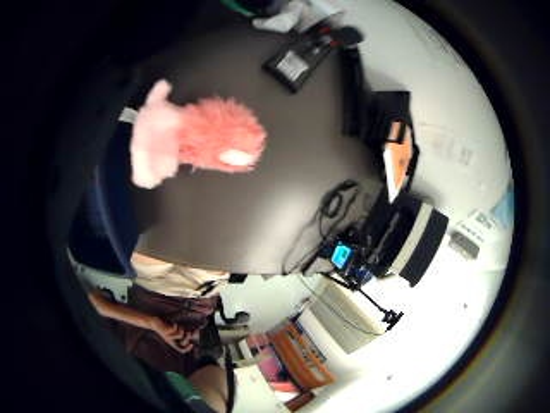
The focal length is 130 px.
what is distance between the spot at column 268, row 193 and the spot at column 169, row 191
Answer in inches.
7.6
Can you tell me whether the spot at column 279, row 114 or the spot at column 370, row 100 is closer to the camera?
spot at column 279, row 114
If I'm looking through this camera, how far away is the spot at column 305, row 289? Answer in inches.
85.9
